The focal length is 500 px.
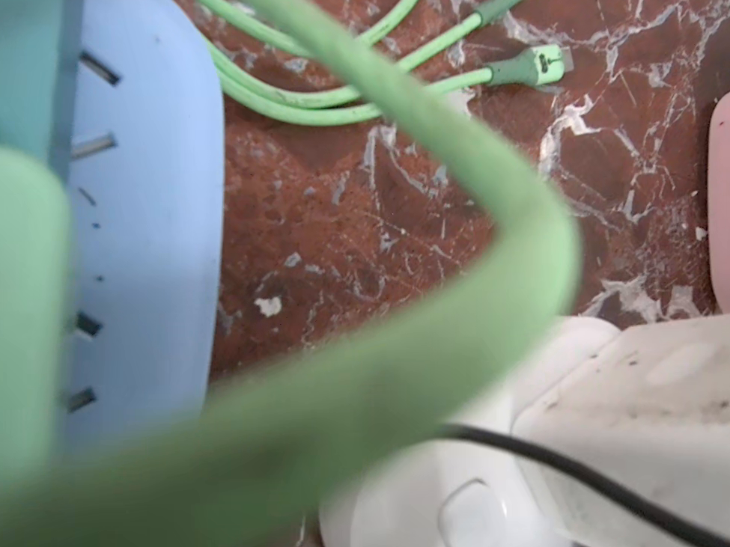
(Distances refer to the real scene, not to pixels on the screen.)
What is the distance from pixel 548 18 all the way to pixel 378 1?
0.064 m

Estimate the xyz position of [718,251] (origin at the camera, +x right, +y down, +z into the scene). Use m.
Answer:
(0.137, -0.008, 0.185)

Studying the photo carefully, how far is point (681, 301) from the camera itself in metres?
0.185

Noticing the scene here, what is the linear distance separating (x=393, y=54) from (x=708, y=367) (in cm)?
11.4

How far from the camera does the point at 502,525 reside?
0.113 meters

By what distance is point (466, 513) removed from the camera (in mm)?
110

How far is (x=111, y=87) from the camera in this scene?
9.5cm

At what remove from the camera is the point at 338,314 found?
5.43 inches

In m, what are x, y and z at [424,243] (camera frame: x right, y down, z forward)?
(0.018, -0.008, 0.149)

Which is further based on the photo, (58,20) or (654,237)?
(654,237)

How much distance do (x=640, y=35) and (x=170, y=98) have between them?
0.178m

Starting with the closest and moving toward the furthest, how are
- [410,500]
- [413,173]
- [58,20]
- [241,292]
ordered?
[58,20] < [410,500] < [241,292] < [413,173]

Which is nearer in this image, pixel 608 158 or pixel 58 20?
pixel 58 20

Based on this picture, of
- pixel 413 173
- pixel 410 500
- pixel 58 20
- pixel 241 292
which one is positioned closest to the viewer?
pixel 58 20

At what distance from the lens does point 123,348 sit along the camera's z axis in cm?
9.2

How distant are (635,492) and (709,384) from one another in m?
0.022

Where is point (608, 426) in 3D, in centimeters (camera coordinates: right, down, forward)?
(4.7, 2.7, 9.1)

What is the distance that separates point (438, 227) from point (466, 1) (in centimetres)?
7.0

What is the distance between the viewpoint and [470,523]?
11.0 cm

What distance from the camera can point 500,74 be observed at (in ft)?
0.519

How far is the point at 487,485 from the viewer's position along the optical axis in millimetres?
112

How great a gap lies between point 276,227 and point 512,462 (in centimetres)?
8.1

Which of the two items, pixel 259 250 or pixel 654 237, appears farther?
pixel 654 237
